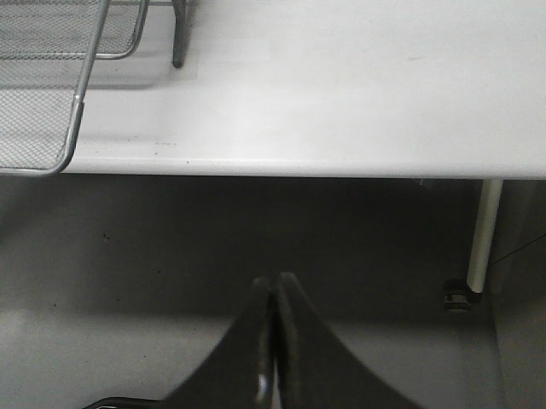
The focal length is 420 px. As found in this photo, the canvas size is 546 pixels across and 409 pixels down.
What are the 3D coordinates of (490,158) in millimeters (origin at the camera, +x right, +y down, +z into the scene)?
(203, -33, 390)

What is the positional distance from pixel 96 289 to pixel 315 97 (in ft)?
3.07

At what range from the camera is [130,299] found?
1110mm

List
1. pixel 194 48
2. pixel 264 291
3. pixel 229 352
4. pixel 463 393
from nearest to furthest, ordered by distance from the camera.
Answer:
pixel 229 352 < pixel 264 291 < pixel 194 48 < pixel 463 393

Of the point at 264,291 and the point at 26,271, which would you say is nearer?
the point at 264,291

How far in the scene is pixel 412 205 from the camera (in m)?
1.14

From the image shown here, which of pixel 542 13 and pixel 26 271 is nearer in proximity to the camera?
pixel 542 13

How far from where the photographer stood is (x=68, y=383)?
103.5 centimetres

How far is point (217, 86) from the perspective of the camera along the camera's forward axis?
43.6 centimetres

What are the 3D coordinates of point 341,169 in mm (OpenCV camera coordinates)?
(67, -24, 396)

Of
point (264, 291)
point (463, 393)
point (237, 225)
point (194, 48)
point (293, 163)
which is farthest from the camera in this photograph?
point (237, 225)

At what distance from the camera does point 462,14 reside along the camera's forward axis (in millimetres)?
458

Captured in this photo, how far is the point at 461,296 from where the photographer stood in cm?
103.6

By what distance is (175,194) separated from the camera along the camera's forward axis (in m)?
1.21

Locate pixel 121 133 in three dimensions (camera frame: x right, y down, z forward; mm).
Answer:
(-147, -61, 418)

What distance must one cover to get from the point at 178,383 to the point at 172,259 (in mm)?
307

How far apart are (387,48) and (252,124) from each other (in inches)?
6.57

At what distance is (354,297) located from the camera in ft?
3.48

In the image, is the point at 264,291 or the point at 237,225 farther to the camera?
the point at 237,225

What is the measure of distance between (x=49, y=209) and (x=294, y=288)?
51.01 inches

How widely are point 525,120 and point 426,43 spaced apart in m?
0.13

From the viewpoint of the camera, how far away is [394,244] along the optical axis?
3.638 ft

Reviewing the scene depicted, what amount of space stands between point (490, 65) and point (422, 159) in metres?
0.13
